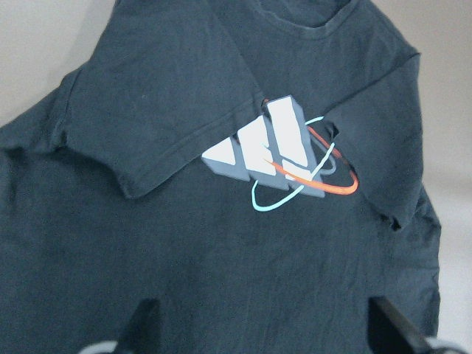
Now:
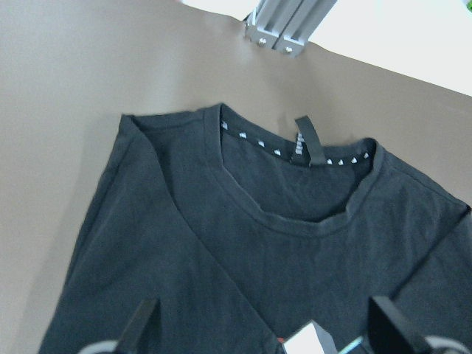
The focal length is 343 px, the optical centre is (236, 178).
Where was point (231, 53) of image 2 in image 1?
out of view
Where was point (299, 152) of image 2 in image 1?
out of view
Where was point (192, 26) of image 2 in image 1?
out of view
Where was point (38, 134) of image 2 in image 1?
out of view
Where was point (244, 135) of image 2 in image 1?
out of view
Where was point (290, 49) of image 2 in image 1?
out of view
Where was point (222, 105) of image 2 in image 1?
out of view
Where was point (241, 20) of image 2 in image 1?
out of view
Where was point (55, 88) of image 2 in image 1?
out of view
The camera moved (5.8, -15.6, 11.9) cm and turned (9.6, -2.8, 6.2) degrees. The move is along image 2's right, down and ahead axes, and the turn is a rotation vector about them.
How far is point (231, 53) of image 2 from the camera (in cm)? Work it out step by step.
In image 1: out of view, so can't triangulate
Estimated depth: about 36.5 cm
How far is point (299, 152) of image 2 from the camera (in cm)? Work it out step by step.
In image 1: out of view, so can't triangulate
Estimated depth: about 33.7 cm
